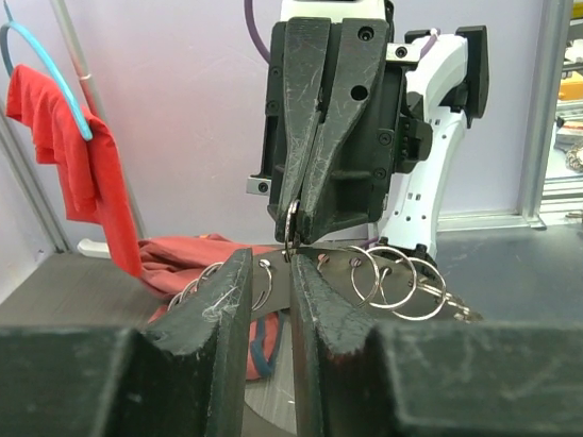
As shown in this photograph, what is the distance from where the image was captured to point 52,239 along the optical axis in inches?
37.31

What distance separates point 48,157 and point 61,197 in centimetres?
35.6

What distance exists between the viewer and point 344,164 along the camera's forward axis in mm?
211

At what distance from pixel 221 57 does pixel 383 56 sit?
578 millimetres

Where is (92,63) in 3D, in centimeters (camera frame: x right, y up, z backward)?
(-36.4, 28.3, -73.7)

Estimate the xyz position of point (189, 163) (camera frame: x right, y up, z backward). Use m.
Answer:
(-0.203, 0.111, -0.824)

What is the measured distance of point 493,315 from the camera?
1.951 ft

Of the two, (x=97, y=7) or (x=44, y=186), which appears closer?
(x=97, y=7)

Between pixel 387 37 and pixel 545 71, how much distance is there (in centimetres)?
59.7

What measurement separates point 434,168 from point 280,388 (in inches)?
13.41

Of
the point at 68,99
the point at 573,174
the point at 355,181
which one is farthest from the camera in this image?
the point at 573,174

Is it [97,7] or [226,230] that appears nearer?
[97,7]

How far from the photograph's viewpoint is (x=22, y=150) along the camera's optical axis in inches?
33.64

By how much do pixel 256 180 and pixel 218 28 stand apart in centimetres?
55.5

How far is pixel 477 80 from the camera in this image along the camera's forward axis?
51.1 cm

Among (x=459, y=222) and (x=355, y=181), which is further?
(x=459, y=222)

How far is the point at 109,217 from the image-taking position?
0.581 metres

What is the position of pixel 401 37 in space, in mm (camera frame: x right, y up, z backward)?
(178, 293, -673)

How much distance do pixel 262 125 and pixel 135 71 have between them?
0.249 meters

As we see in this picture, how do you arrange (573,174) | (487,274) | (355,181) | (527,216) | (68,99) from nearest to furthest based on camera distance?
(355,181) < (68,99) < (487,274) < (527,216) < (573,174)

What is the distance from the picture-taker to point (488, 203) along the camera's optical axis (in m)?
0.803

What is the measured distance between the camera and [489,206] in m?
0.807

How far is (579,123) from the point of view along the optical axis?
105.8 cm
